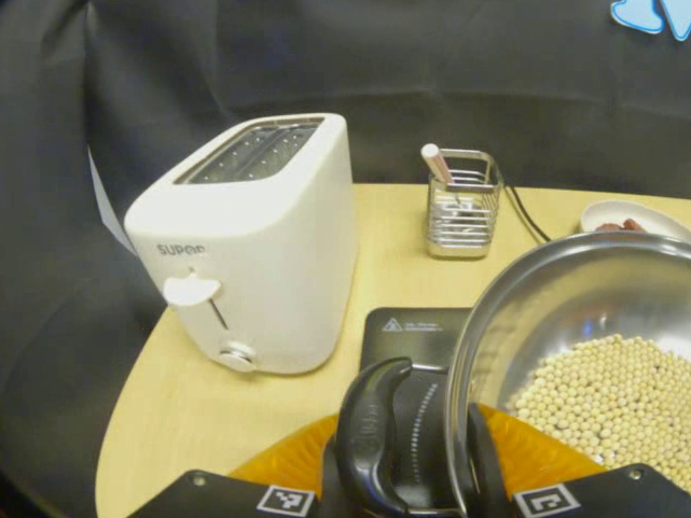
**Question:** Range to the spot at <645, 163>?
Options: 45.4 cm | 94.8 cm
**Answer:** 45.4 cm

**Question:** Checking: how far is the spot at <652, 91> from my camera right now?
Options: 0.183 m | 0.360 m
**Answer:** 0.360 m

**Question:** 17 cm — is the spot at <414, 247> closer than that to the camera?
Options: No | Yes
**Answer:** No

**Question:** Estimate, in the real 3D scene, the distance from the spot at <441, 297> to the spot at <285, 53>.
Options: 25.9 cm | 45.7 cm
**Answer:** 45.7 cm

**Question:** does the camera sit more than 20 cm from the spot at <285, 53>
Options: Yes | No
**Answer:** Yes

